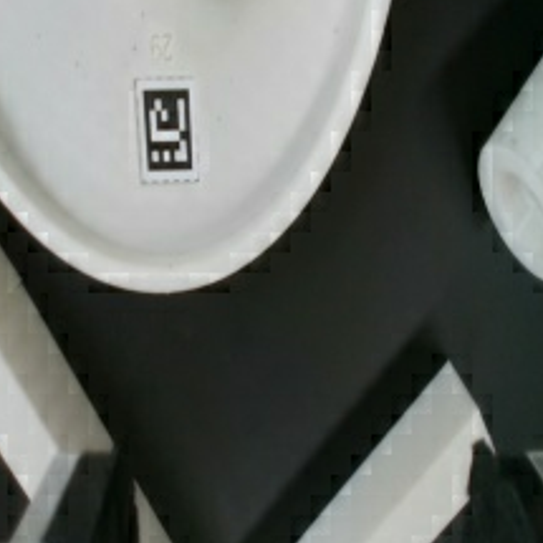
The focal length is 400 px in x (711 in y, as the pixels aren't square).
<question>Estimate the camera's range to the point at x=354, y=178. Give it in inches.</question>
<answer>7.3in</answer>
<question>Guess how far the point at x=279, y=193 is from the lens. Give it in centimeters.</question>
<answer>17.8cm</answer>
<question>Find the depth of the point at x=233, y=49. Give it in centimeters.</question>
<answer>17.1cm</answer>
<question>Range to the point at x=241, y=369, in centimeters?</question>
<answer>19.9cm</answer>
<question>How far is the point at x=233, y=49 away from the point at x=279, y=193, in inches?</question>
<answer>1.6in</answer>
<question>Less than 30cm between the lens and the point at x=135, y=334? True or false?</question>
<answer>True</answer>
